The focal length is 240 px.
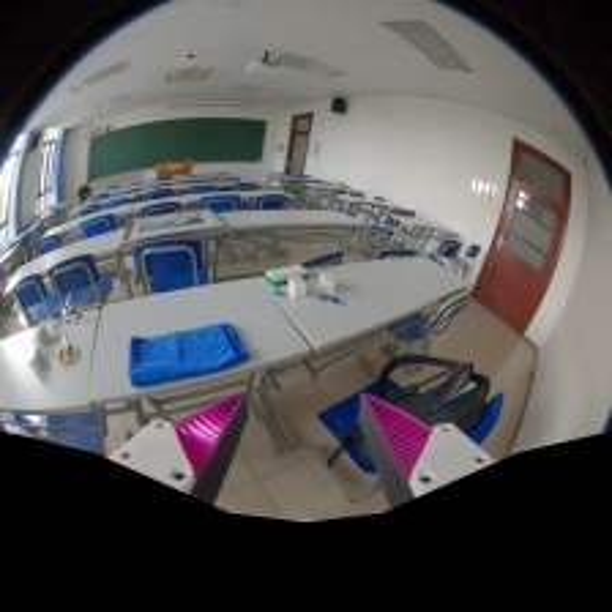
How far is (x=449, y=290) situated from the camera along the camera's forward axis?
3.609ft

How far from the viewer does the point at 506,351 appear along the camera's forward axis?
2135 millimetres

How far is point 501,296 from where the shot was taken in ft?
9.163

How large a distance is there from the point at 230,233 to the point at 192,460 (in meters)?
1.402

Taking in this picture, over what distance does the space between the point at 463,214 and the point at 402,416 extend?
13.257 feet

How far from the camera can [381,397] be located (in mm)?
889

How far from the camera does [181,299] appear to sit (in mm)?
700

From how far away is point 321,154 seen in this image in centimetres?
518.4

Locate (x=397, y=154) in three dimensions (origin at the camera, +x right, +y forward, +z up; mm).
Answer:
(1697, 3561, 2808)

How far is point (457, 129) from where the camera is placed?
239.3cm

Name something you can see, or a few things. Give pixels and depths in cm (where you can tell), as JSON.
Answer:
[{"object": "red door", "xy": [517, 233]}, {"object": "grey desk", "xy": [137, 378], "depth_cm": 41.1}, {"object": "blue towel", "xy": [187, 353], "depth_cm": 51.5}, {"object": "blue chair", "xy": [493, 422], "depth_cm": 46.0}]

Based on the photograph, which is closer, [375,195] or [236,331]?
[236,331]

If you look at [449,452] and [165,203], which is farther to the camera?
[165,203]

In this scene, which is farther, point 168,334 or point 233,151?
point 233,151

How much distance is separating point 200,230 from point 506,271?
3.922 meters

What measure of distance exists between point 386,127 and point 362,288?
4446 mm

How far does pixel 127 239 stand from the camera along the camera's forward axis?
1.021 metres

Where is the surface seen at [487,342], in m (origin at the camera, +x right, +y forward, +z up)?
(2.180, 2.227, -0.454)
